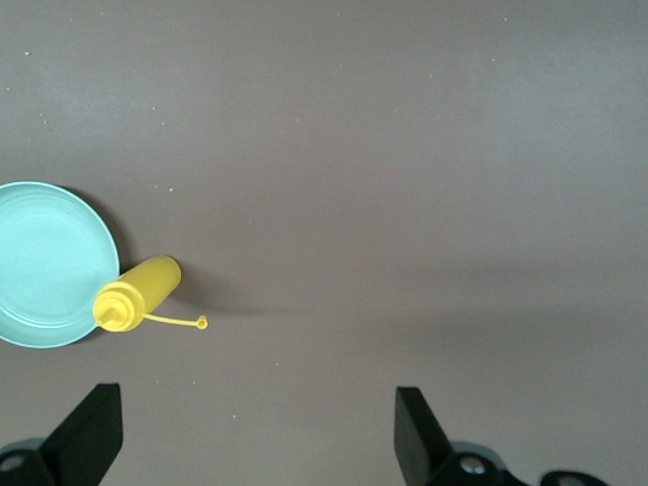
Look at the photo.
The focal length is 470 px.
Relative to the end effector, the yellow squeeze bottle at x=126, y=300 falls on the left.
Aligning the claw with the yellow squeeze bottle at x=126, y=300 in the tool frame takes 0.135 m left and 0.033 m down.
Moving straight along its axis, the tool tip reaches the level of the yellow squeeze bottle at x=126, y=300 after 0.246 m.
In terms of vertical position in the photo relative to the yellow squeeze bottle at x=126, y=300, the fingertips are further down.
